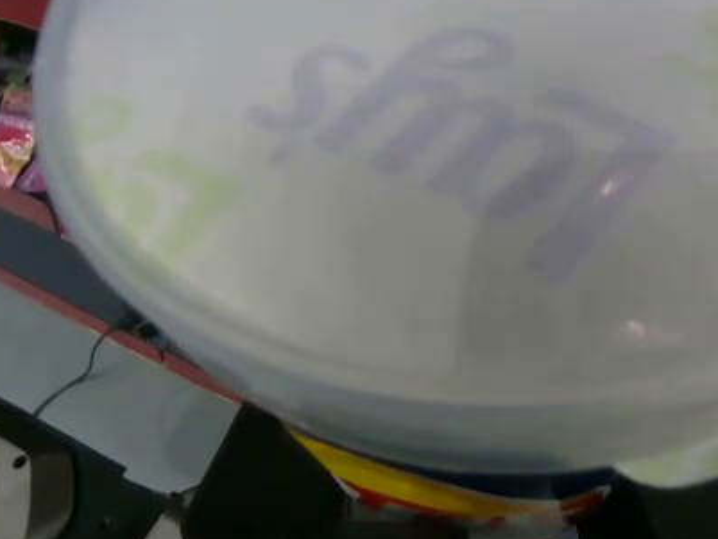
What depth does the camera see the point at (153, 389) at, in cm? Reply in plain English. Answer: The range from the camera to the point at (153, 389) is 124 cm.
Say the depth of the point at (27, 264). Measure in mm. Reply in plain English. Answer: The point at (27, 264) is at a depth of 1334 mm.
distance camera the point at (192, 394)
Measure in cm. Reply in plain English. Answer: From where the picture was taken, the point at (192, 394) is about 121 cm away.
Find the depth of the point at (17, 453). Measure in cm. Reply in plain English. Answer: From where the picture was taken, the point at (17, 453) is about 36 cm away.
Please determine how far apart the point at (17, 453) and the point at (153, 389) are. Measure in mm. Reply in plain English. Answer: As the crow flies, the point at (17, 453) to the point at (153, 389) is 920 mm.
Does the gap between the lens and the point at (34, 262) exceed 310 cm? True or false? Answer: False
